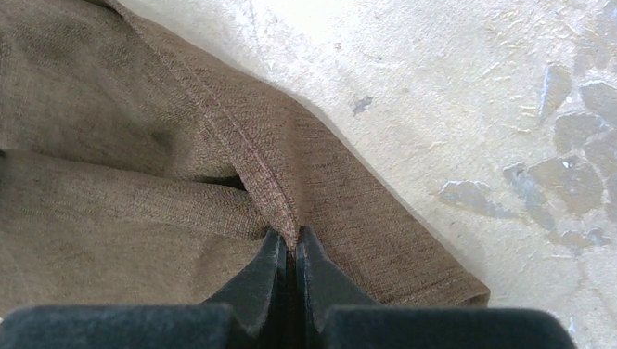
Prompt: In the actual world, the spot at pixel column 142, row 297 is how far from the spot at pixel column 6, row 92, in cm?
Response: 14.1 centimetres

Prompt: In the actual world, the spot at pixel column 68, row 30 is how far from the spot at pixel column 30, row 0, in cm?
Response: 2.5 centimetres

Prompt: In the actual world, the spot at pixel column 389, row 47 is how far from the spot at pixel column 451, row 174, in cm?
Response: 6.2 centimetres

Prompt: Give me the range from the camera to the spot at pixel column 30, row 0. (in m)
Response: 0.199 metres

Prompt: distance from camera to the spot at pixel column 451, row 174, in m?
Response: 0.181 metres

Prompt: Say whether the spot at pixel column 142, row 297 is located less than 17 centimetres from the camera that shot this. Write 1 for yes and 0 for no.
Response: 0

